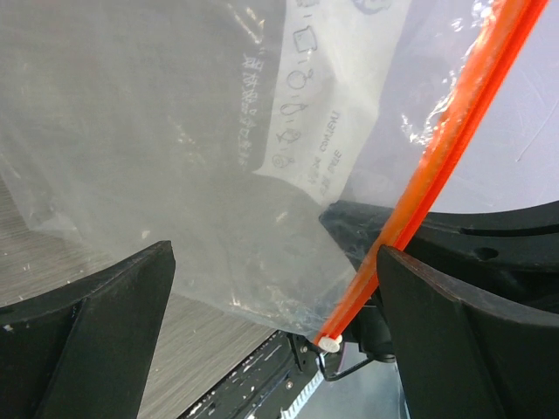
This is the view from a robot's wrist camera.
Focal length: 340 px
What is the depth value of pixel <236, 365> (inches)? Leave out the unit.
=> 16.8
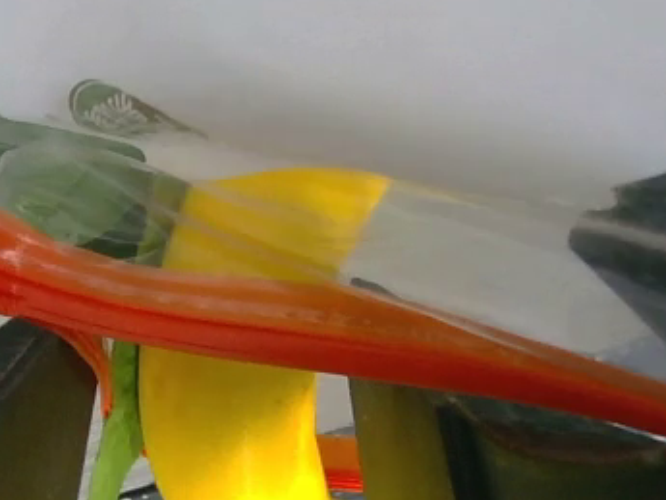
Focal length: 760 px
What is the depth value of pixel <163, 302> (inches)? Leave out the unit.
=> 4.2
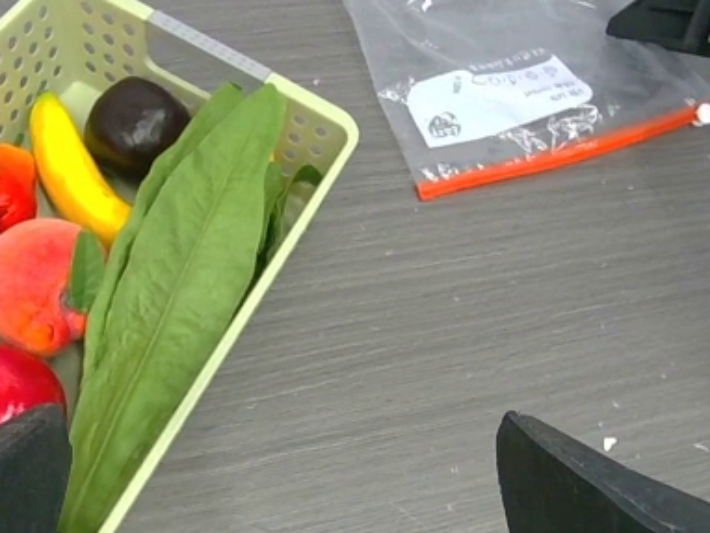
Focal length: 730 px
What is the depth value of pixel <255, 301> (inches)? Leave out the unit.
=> 14.1
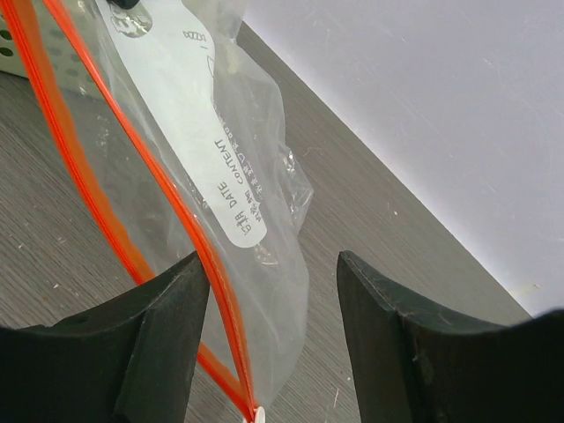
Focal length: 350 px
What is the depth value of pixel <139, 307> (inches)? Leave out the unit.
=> 3.4
